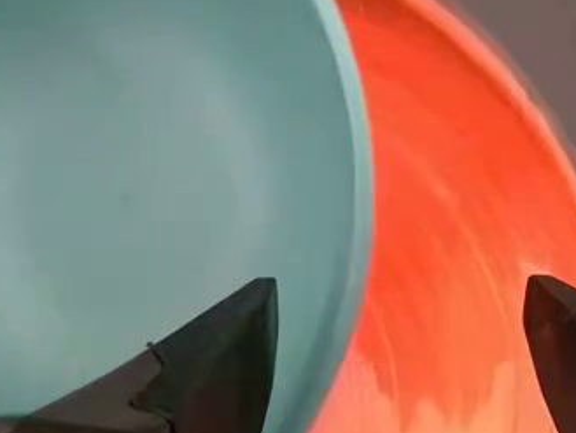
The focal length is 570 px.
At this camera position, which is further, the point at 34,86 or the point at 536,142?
the point at 34,86

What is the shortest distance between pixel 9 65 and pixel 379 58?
98 millimetres

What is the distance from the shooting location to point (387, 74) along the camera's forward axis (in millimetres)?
153

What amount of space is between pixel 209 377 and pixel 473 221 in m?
0.102

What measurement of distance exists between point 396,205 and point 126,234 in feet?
0.245

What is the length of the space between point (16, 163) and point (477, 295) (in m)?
0.131

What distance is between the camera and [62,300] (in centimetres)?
16.1

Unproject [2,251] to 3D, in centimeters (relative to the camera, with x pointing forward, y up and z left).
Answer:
(16.1, -0.9, 7.6)

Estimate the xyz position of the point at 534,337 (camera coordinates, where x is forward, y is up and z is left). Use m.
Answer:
(0.097, -0.021, -0.044)

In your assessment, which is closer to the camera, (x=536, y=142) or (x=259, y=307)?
(x=259, y=307)

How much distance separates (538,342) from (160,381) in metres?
0.064

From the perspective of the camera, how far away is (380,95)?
156mm

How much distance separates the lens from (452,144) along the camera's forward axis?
0.490 ft

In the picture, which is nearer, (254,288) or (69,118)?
(254,288)

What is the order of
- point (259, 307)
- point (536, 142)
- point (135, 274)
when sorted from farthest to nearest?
point (135, 274), point (536, 142), point (259, 307)

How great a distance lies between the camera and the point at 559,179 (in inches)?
5.42

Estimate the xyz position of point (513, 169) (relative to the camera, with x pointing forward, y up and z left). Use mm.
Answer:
(143, 12, -59)

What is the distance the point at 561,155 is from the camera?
137 millimetres

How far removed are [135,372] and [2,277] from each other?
107 mm

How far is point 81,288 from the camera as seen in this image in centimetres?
16.1

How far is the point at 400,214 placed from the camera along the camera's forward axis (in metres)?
0.159

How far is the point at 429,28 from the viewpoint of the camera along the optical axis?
0.470ft

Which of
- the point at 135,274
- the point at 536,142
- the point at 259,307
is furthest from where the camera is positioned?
the point at 135,274
